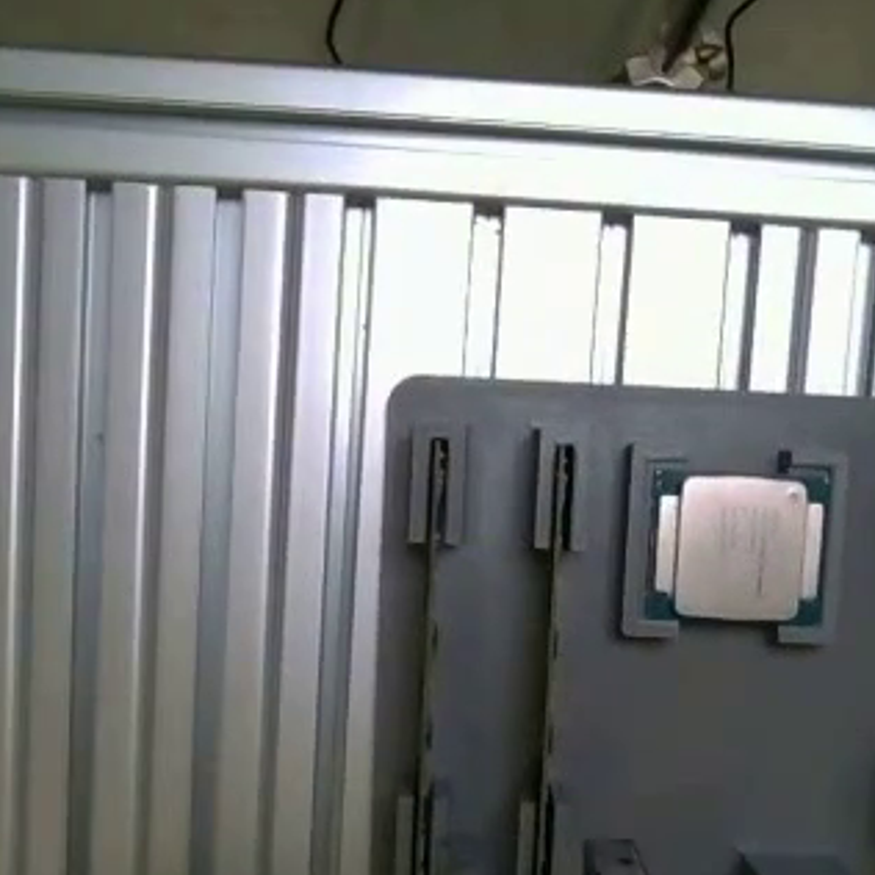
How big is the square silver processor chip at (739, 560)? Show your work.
Physical size ≈ 4.3 cm
Edge pixels: (739, 477), (739, 621)
Apparent size = 621 - 477 = 144 px
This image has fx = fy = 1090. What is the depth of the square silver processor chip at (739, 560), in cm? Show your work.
Distance = focal length × physical size / apparent size = 1090 × 4.3 / 144 = 32.5 cm
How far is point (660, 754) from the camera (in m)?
0.341
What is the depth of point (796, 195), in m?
0.335
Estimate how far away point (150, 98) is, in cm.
33.0
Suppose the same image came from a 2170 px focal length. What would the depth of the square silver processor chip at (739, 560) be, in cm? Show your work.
Distance = focal length × physical size / apparent size = 2170 × 4.3 / 144 = 64.8 cm
